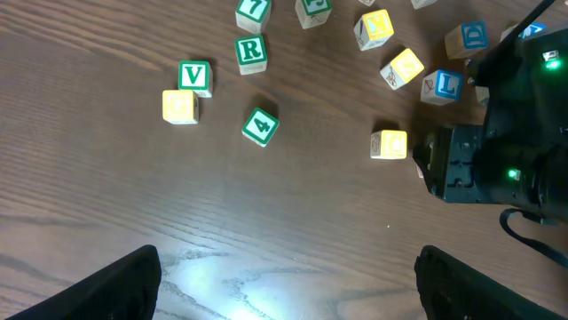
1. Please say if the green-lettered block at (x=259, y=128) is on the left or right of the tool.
Relative to the end effector, the green-lettered block at (x=259, y=128) falls on the left.
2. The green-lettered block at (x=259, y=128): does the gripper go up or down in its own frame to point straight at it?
For pointing at the green-lettered block at (x=259, y=128), the required vertical shift in the gripper's own frame is down.
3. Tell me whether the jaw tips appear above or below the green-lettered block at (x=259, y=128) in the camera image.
The jaw tips appear below the green-lettered block at (x=259, y=128) in the camera image.
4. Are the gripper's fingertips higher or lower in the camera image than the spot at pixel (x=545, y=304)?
In the camera image, the gripper's fingertips appear higher than the spot at pixel (x=545, y=304).
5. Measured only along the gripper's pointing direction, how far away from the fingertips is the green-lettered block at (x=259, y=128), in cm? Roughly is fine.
Along where the gripper points, the separation between its tips and the green-lettered block at (x=259, y=128) is 21 cm.
